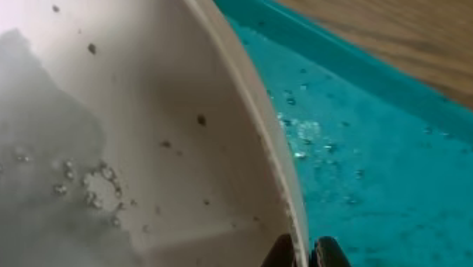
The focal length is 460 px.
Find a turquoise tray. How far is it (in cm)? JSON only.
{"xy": [447, 207], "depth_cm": 27.7}
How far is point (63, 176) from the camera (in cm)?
12.1
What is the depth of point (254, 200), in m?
0.109
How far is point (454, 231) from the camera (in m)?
0.276
